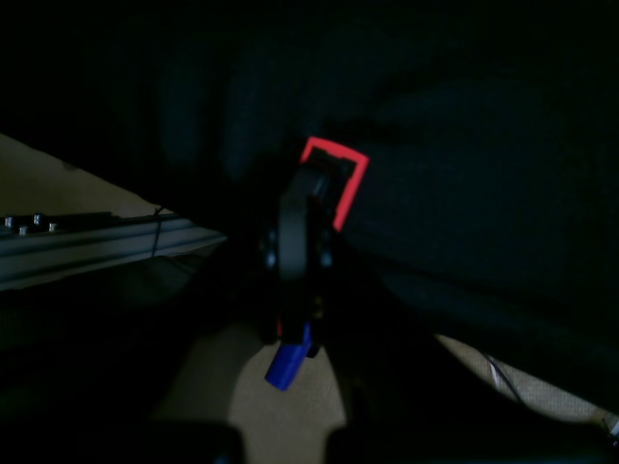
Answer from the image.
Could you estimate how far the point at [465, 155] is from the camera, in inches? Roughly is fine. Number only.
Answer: 5
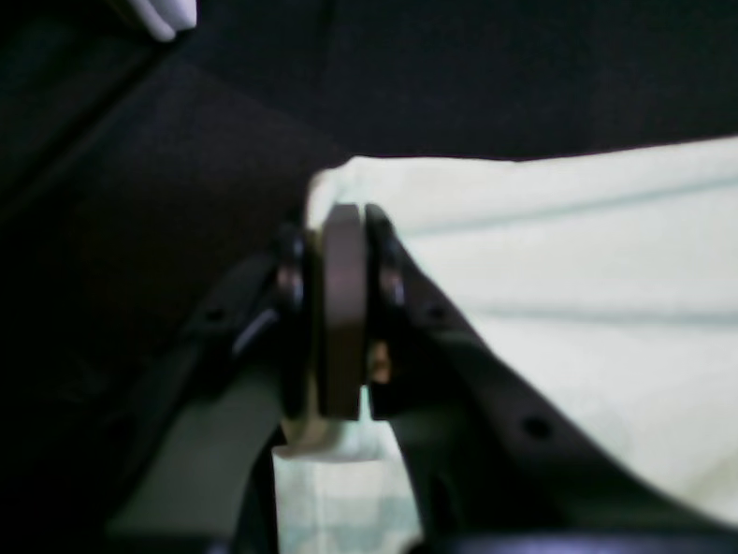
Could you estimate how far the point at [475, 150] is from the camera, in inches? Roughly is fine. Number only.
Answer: 8
